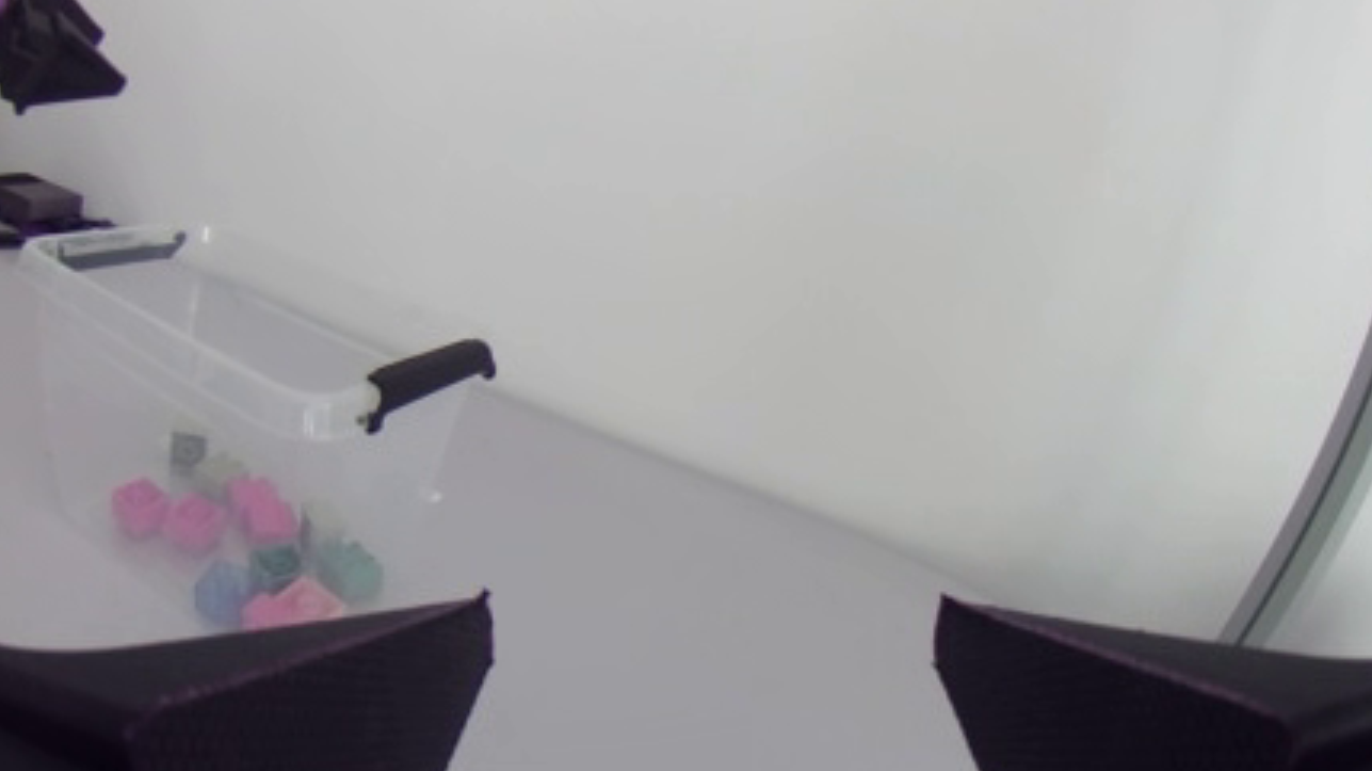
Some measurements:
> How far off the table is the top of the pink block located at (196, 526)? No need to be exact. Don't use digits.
Eight centimetres
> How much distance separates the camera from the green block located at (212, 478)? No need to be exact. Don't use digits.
Twenty-eight centimetres
